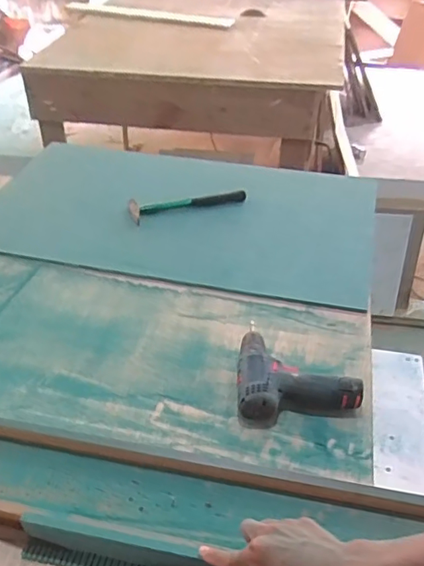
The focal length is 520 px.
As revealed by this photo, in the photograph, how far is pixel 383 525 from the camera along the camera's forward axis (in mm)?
616

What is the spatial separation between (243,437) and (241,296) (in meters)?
0.34

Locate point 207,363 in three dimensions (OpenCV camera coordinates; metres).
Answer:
(-0.010, 0.140, 0.860)

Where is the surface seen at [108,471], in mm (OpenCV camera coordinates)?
(-142, 259, 667)

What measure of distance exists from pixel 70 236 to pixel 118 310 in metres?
0.27

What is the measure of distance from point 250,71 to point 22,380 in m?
1.60

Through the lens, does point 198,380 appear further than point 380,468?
Yes

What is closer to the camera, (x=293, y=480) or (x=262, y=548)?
(x=262, y=548)

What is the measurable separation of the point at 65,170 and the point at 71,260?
0.37 metres

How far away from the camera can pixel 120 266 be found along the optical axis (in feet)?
3.52

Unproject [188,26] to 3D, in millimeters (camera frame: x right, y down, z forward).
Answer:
(-109, -1035, 2485)

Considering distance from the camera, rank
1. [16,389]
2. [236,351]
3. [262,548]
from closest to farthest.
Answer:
[262,548] → [16,389] → [236,351]

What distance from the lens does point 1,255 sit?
1.09 m

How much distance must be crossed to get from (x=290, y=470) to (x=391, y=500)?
0.14m

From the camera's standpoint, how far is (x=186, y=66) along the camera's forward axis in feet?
7.37

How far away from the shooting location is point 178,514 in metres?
0.62

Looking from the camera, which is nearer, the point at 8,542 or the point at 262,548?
the point at 262,548

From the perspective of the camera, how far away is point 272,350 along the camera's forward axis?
0.88m

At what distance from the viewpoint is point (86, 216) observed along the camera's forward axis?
122.5cm

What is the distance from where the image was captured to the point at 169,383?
824mm

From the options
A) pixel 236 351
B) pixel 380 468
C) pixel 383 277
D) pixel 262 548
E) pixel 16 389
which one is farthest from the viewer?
pixel 383 277

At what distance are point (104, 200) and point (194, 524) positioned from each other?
0.86 meters

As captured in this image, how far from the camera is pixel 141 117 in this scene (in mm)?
2119
